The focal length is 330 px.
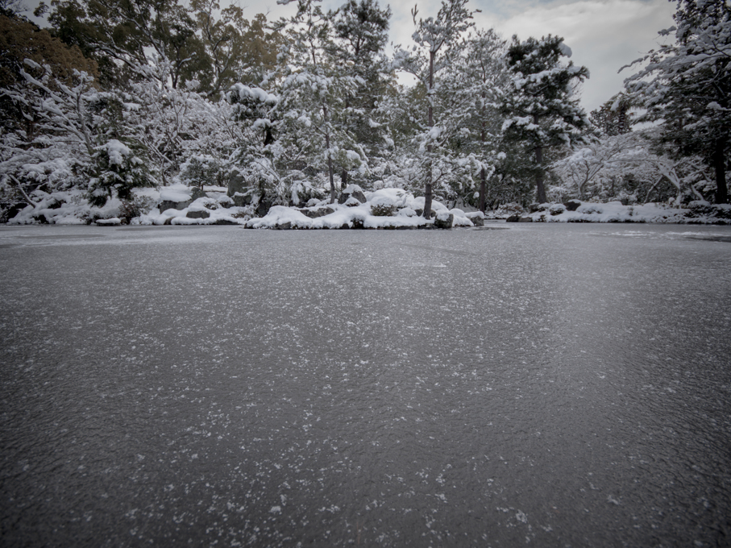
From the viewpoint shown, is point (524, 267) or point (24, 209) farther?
point (24, 209)

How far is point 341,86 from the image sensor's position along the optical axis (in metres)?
9.50

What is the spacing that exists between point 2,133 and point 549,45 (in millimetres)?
24312

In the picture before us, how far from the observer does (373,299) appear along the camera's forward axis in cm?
217

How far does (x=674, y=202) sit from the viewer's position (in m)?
13.0

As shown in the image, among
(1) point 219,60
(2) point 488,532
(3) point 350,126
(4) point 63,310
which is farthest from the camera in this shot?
(1) point 219,60

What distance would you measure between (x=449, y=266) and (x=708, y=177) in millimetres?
17976

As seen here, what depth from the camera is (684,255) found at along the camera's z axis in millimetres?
4067

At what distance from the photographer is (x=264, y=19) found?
2128 cm

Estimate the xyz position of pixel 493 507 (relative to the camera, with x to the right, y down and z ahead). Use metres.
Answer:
(0.25, 0.46, 0.65)

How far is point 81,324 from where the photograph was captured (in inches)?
65.8

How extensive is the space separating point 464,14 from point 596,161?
12.4 metres

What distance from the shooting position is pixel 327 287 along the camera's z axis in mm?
2497

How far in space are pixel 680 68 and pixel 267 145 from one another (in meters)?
10.1

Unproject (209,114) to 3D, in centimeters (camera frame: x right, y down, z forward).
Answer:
(-700, -711, 1461)

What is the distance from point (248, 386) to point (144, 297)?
1.54 meters

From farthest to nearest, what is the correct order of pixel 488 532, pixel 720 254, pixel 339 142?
pixel 339 142, pixel 720 254, pixel 488 532

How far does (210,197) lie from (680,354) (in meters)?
14.7

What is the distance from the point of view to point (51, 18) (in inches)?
704

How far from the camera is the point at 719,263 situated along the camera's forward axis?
11.6 ft

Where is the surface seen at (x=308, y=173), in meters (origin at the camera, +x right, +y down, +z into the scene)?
(-2.32, -4.04, 13.23)

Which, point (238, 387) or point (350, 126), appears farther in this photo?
point (350, 126)

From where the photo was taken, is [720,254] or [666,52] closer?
[720,254]
